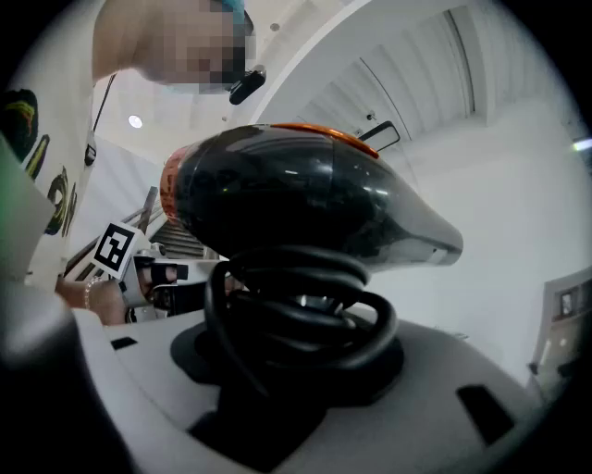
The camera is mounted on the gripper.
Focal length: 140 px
From the viewpoint of this photo, the spot at pixel 406,179 is 44.5 inches away.
